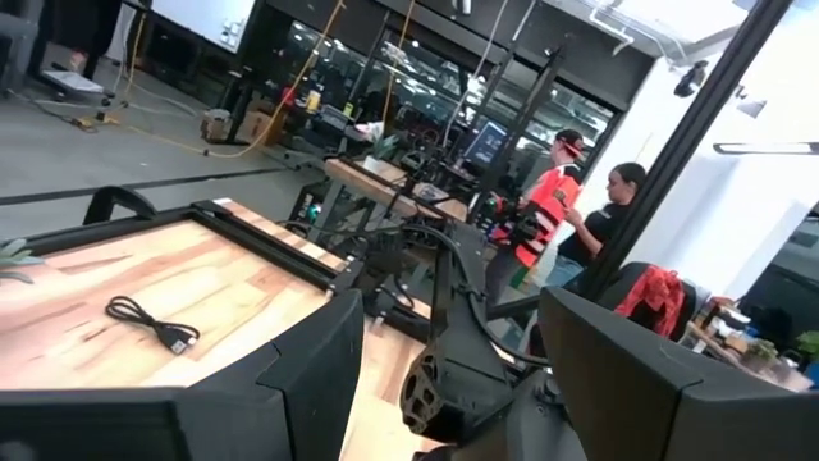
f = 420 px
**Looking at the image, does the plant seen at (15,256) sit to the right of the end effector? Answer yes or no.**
No

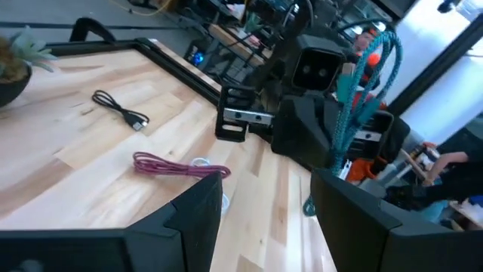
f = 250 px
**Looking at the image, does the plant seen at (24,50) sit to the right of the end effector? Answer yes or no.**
No

